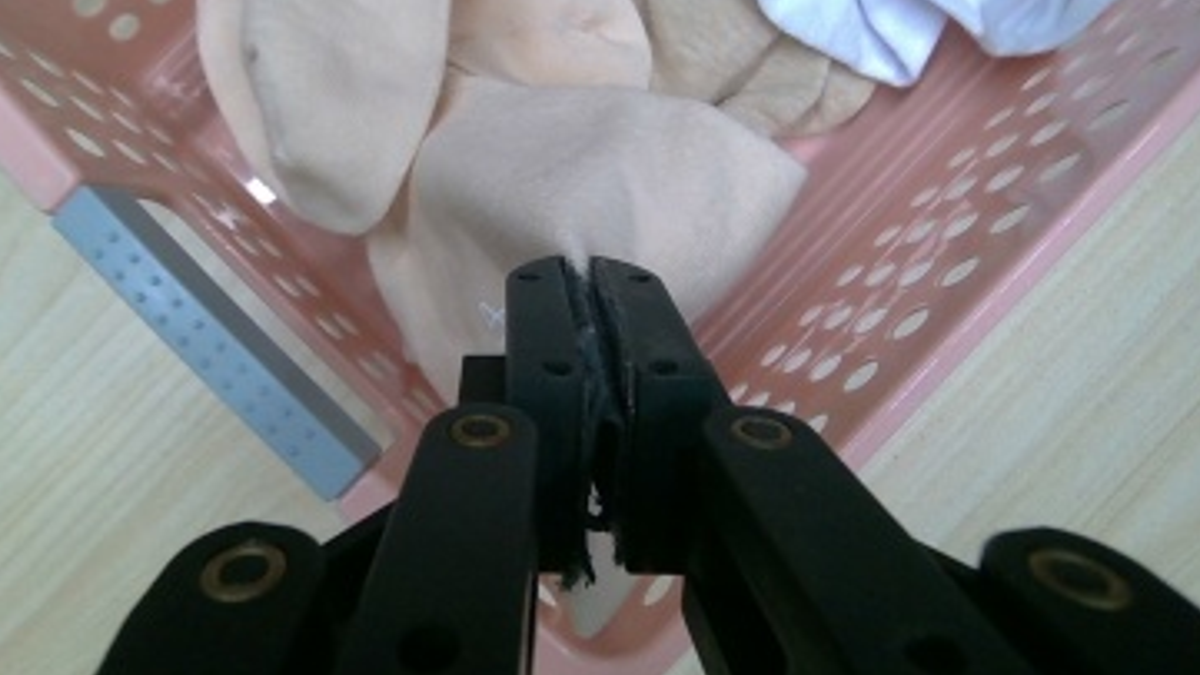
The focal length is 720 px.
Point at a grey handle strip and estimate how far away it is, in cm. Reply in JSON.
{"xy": [211, 334], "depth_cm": 13.8}
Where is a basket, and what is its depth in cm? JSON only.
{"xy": [955, 217], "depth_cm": 17.1}
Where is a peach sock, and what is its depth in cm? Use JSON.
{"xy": [609, 184], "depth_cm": 14.7}
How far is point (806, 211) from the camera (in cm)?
21.7
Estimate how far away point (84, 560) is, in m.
0.220
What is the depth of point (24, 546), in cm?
22.1
